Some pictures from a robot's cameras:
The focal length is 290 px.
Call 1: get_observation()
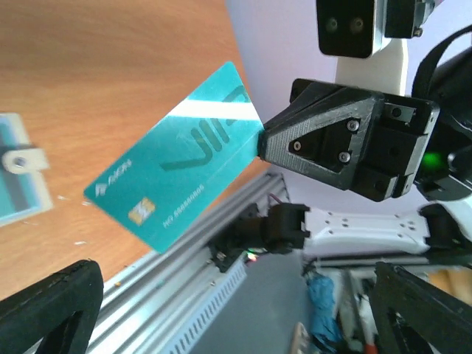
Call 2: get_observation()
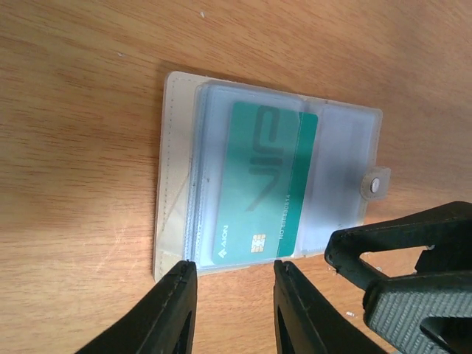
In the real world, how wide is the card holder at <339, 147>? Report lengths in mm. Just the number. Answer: 98
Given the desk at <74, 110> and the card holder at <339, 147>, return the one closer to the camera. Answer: desk
